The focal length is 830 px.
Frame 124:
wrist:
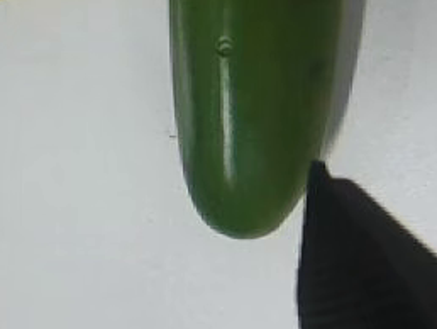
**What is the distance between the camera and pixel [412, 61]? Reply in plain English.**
As far as I can tell, pixel [412, 61] is 232mm from the camera.

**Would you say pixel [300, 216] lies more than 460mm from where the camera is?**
no

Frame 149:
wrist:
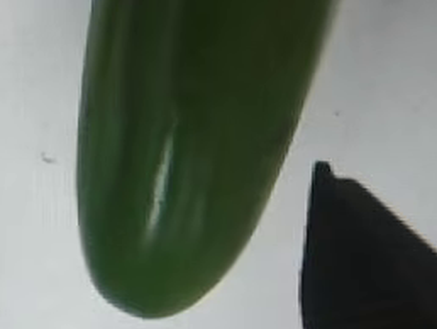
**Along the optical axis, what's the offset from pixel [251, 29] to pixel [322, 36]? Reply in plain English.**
The additional distance from the camera to pixel [322, 36], beyond pixel [251, 29], is 34mm.

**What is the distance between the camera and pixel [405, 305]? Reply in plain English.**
As far as I can tell, pixel [405, 305] is 89mm from the camera.

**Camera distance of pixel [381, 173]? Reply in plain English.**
In this image, the depth of pixel [381, 173] is roughly 197mm.

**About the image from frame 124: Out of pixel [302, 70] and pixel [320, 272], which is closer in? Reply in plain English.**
Between pixel [302, 70] and pixel [320, 272], the one closer to the camera is pixel [320, 272].

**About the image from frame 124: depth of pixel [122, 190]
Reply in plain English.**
The distance between the lens and pixel [122, 190] is 276mm.

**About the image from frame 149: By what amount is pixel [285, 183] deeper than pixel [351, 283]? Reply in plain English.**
Along the optical axis, pixel [285, 183] is offset behind pixel [351, 283] by 96mm.

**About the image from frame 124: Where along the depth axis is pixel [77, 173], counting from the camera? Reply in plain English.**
From the lens, pixel [77, 173] is about 281mm away.

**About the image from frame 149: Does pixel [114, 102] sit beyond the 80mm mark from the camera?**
yes

